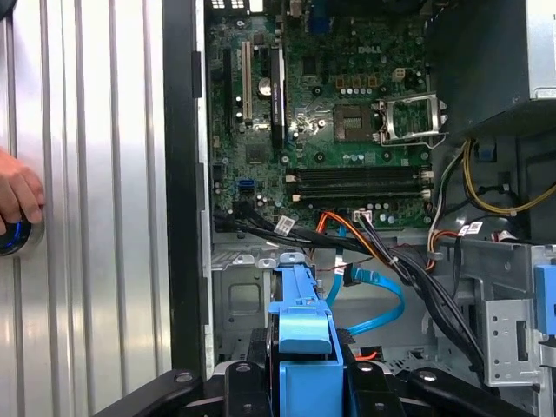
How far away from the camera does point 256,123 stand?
0.384m

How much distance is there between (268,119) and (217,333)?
0.813ft

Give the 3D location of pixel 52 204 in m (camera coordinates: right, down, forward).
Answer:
(-0.259, -0.009, 0.397)

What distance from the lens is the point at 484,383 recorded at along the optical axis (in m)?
0.262

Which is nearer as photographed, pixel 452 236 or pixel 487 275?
pixel 487 275

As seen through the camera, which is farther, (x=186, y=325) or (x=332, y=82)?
(x=332, y=82)

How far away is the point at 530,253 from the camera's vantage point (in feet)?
0.795

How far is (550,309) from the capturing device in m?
0.231

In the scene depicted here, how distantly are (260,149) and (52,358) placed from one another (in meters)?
0.339

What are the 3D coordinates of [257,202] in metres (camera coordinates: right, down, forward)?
(-0.020, -0.010, 0.375)

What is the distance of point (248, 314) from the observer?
39.4 cm

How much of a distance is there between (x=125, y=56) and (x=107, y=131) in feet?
0.298

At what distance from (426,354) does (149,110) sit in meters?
0.429

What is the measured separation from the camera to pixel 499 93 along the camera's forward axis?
280mm

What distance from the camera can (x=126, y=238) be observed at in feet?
1.305

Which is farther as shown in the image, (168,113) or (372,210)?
(372,210)

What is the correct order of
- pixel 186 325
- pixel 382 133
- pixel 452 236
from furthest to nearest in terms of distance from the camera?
pixel 382 133
pixel 452 236
pixel 186 325

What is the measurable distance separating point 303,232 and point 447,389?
22.1 cm

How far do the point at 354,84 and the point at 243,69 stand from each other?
123 mm

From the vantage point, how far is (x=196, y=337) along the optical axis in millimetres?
223

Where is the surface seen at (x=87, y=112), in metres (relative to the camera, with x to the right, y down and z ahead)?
(-0.220, -0.116, 0.399)

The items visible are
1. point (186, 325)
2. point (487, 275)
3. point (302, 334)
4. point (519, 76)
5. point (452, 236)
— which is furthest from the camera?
point (452, 236)

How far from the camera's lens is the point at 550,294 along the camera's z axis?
23.1cm
